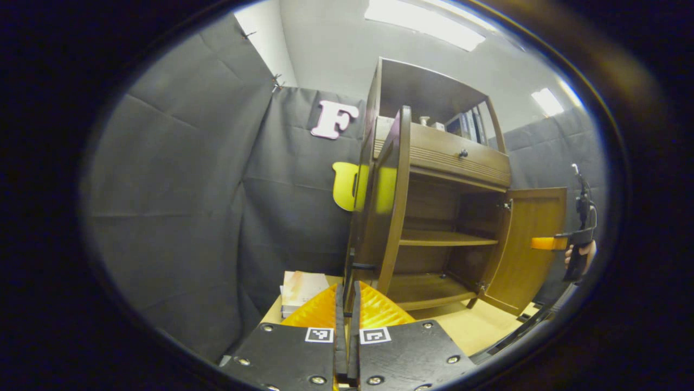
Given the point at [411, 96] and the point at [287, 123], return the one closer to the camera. The point at [411, 96] is closest.
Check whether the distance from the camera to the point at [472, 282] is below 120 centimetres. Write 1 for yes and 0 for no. 1
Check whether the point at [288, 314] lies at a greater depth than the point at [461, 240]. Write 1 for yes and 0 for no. 0
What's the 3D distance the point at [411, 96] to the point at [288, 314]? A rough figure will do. It comes to 123 centimetres.
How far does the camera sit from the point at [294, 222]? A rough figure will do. About 94 centimetres.
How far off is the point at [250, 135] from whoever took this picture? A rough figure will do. That's 83 centimetres.
